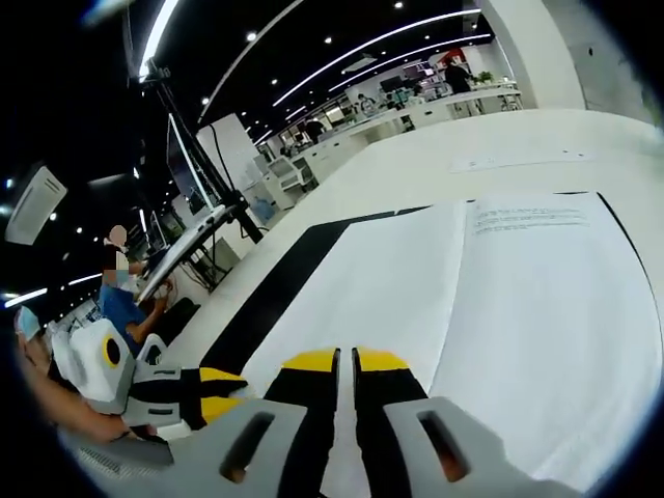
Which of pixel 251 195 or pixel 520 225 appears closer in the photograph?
pixel 520 225

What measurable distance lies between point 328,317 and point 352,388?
0.263 feet

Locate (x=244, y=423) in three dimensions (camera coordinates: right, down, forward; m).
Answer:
(-0.025, 0.044, 0.041)

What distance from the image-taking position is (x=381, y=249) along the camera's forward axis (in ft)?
0.807

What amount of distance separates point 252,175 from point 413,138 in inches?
152.09

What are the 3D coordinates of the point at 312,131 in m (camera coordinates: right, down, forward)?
(-0.624, -2.757, 4.326)

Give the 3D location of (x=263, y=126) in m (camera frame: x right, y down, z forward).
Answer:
(-2.000, -3.309, 4.693)

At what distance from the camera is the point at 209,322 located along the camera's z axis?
329 mm

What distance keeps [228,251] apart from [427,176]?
1.800m

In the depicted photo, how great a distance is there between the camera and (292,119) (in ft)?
15.971

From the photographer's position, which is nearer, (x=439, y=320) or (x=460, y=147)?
(x=439, y=320)

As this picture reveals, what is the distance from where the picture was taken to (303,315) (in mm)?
222

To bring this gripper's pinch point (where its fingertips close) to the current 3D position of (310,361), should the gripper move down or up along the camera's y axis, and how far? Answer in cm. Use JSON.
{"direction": "up", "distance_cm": 1.9}

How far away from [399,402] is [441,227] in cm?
19.3

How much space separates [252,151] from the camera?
4.057 metres

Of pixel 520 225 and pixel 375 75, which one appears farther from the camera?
pixel 375 75

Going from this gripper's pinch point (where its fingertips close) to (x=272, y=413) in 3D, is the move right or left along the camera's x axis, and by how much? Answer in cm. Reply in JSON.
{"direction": "left", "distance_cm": 2.3}

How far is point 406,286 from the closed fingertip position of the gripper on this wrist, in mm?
83

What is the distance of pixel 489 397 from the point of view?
7.7 centimetres

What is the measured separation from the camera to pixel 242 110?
3972mm

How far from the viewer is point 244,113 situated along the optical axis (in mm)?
4178

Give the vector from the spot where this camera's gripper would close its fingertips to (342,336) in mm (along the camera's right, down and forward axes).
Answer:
(-2, 6, 47)

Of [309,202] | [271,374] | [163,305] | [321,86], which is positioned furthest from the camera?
[321,86]

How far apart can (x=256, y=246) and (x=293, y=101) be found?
18.947ft

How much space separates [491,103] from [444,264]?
4.933 m

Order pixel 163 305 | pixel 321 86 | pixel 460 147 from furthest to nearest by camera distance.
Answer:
pixel 321 86, pixel 163 305, pixel 460 147

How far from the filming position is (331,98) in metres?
4.860
